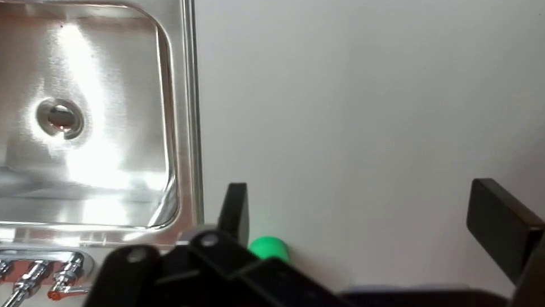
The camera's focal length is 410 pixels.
1. What's the distance from my viewpoint to the surface at (99, 95)? No need to be exact.
60 centimetres
2. Guess how far the surface at (35, 298) is from the lens. No need to be exact.
64 centimetres
3. Is it the surface at (19, 224) or the surface at (537, 283) that's closer to the camera?
the surface at (537, 283)
4. Who is nearer to the camera, the surface at (252, 212) or the surface at (224, 4)?
the surface at (224, 4)
5. What's the camera depth reading for the surface at (416, 4)? No need to be exact.
45 centimetres
6. Find the distance between the surface at (19, 224) and the surface at (99, 95). No need to be exact.
22 centimetres
7. Estimate the real-world distance between the surface at (537, 283) and the surface at (416, 4). No need to be exact.
42 centimetres
